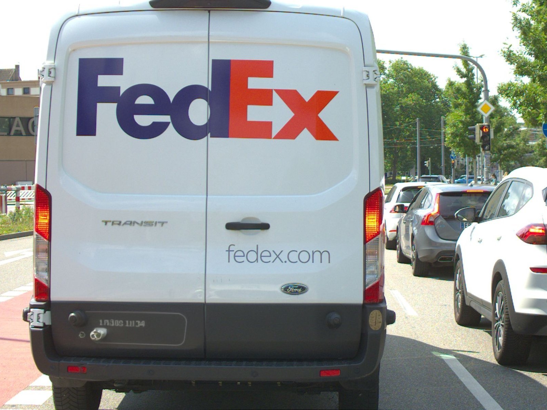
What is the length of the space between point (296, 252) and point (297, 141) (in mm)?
625

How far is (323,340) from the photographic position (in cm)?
617

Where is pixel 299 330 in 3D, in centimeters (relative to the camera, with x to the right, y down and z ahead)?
(14, 66, 619)

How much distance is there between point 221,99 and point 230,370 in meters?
1.44

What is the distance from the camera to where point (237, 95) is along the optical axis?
6299mm

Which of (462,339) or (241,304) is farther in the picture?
(462,339)

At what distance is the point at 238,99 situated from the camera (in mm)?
6316

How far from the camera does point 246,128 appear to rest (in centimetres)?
629

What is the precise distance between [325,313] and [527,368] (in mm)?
3812

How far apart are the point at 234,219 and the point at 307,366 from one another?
0.86 meters

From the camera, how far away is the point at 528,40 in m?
24.0

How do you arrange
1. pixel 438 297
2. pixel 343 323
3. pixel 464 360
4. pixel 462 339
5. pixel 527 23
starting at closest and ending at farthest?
pixel 343 323
pixel 464 360
pixel 462 339
pixel 438 297
pixel 527 23

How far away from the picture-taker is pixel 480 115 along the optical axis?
44588mm

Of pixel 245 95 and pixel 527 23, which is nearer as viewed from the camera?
pixel 245 95

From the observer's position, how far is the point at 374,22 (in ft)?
20.9

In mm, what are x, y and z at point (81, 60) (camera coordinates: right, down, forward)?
(-1042, -781, 6381)

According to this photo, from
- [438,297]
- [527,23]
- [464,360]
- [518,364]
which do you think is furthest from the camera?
[527,23]

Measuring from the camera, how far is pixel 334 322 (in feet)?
20.1

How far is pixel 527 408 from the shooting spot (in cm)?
797

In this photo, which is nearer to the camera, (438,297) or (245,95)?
(245,95)

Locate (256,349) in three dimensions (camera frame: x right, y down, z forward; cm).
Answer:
(-9, 75, 616)

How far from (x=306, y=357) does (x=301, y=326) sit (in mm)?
162

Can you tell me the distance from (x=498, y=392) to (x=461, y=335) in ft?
9.99
